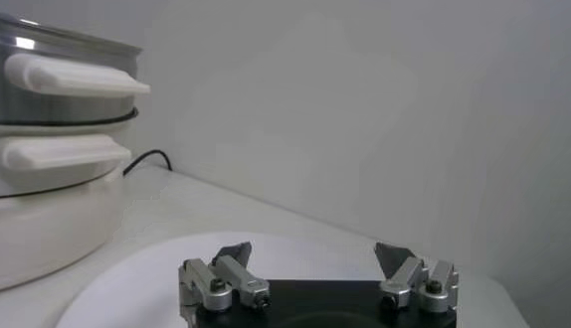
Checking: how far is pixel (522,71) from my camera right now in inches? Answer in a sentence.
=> From the viewpoint of this photo, pixel (522,71) is 16.2in away.
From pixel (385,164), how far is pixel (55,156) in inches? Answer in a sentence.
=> A string stretched from pixel (385,164) to pixel (55,156) would measure 15.9in.
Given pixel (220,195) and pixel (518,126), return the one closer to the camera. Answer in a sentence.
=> The nearer to the camera, of pixel (220,195) and pixel (518,126), is pixel (518,126).
